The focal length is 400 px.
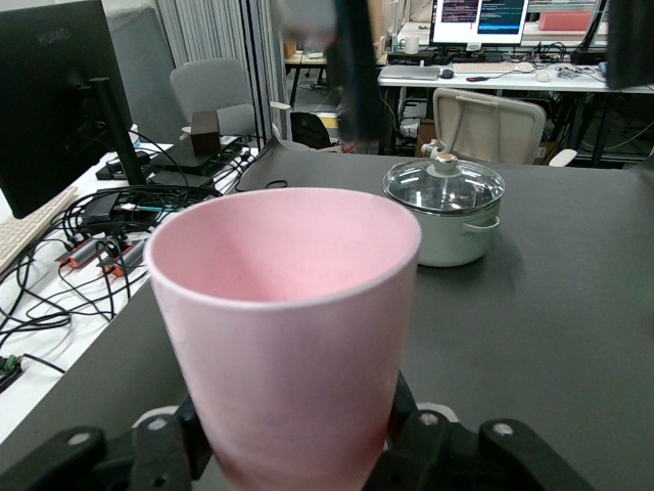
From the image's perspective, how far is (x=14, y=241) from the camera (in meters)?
0.896

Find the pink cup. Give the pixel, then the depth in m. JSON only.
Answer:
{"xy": [286, 339], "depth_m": 0.075}

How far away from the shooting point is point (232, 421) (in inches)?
3.66

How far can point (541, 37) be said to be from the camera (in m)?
2.674

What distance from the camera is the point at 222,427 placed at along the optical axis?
0.097 metres

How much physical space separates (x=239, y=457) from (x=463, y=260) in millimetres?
740

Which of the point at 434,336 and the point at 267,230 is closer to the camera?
the point at 267,230

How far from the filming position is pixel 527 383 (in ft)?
1.912

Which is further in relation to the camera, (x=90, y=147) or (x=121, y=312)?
(x=90, y=147)

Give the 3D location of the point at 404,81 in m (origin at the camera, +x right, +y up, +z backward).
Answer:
(0.403, 0.918, -2.148)

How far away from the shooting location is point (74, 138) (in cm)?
85.8

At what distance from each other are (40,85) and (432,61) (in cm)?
217.0

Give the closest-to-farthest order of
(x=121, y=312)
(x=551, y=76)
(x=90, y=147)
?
(x=121, y=312) < (x=90, y=147) < (x=551, y=76)

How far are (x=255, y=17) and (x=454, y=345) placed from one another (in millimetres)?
1043

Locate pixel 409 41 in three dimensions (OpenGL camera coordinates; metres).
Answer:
(0.502, 1.323, -2.499)

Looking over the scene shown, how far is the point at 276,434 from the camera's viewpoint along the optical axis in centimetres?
9.1

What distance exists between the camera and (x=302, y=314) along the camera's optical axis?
7.2 cm

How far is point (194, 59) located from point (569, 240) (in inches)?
89.14
